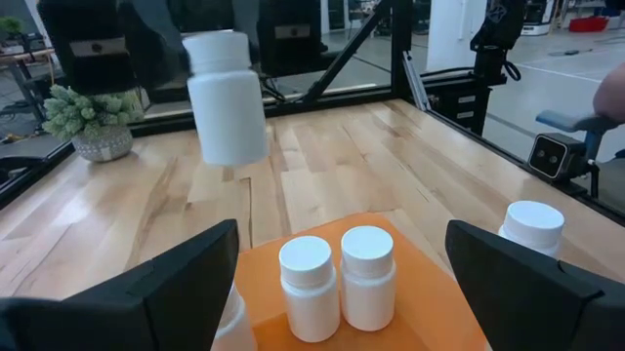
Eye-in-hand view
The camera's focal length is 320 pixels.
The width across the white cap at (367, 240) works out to 3 cm.
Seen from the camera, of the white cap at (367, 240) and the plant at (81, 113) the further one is the plant.
